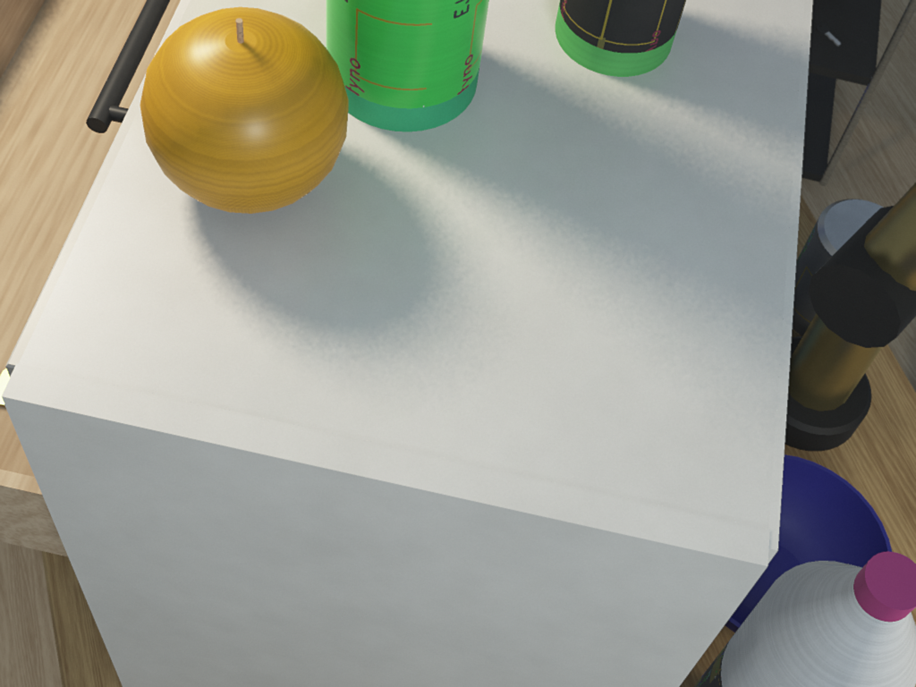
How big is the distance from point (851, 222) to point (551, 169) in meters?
0.516

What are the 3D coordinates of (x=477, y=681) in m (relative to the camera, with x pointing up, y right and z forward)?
(-0.167, 0.010, 0.625)

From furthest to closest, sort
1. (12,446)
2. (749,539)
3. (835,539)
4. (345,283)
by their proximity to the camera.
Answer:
(835,539)
(12,446)
(345,283)
(749,539)

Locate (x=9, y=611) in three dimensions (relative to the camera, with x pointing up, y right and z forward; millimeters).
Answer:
(-360, -603, 1700)

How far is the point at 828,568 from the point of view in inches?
26.29

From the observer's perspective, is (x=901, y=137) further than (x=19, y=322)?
Yes

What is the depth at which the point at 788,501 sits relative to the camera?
95.7 centimetres

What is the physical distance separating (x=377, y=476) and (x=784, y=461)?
54.4 centimetres

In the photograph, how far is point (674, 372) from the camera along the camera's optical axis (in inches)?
19.89

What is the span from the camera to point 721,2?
628mm

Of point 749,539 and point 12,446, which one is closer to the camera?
point 749,539

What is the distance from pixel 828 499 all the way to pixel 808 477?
2.3 centimetres

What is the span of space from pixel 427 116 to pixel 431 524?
183 millimetres

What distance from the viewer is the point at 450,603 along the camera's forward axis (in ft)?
1.805

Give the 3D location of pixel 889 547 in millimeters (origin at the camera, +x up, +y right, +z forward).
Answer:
(-146, 308, 902)

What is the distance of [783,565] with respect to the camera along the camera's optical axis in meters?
0.947

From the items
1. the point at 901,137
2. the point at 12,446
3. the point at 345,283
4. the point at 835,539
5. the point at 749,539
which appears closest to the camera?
the point at 749,539

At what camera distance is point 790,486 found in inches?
37.47

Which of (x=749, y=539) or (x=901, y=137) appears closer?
(x=749, y=539)

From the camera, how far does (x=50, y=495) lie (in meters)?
0.540

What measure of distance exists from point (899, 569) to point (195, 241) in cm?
36.8

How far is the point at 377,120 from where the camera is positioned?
0.559 meters

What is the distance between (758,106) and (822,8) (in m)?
1.665
